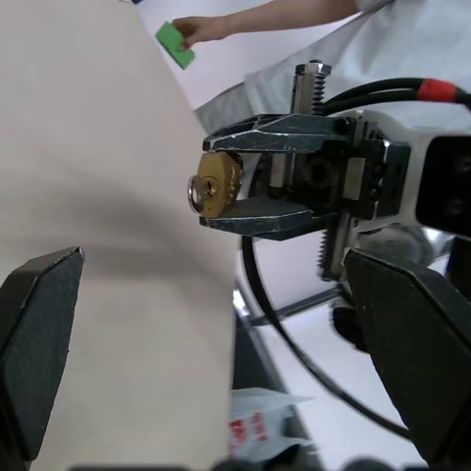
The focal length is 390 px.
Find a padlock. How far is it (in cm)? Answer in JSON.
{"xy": [217, 182], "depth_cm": 13.7}
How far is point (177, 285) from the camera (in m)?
0.274
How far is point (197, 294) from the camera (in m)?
0.296
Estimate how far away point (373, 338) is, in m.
0.088
